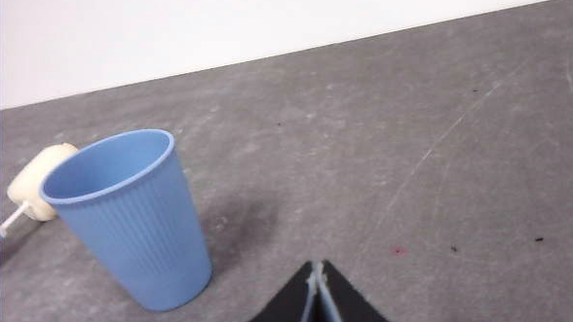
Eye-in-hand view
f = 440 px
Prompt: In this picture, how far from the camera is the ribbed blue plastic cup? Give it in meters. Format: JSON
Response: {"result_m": 0.242}

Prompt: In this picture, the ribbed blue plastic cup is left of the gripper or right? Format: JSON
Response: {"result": "left"}

